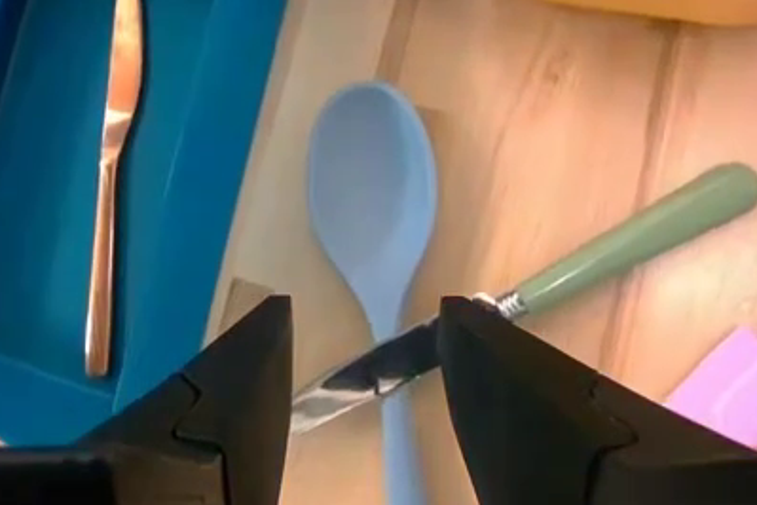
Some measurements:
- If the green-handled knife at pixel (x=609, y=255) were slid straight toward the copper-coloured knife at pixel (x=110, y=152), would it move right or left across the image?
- Left
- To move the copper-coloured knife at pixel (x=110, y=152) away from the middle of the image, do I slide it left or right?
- Left
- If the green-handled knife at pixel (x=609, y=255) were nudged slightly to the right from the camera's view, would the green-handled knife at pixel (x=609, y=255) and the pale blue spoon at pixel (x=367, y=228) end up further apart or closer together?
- Further apart
